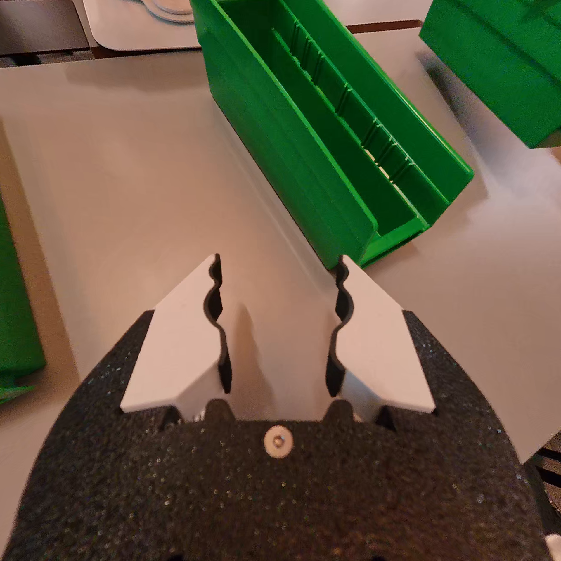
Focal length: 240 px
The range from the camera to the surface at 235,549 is 3.7 cm.
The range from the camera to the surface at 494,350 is 24.7 cm.
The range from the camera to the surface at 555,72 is 23.9 cm.
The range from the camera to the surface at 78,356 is 18.7 cm.
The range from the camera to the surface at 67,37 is 28.1 cm.
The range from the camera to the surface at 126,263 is 21.4 cm.
